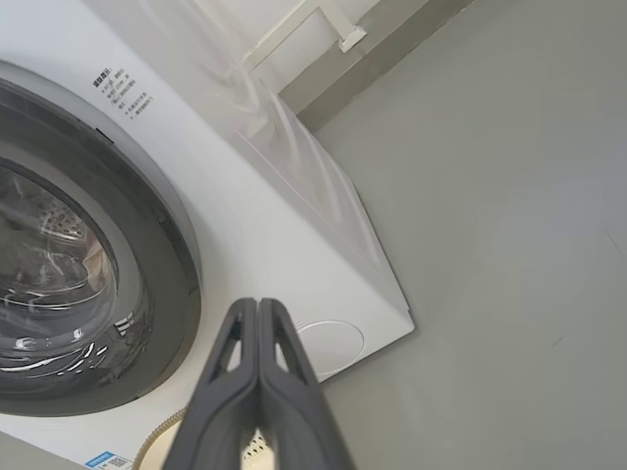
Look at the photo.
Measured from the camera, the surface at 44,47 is 339mm away.
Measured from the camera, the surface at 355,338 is 584mm away.
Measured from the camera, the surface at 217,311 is 528mm away.
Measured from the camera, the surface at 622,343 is 455mm away.
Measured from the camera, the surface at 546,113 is 713mm away.
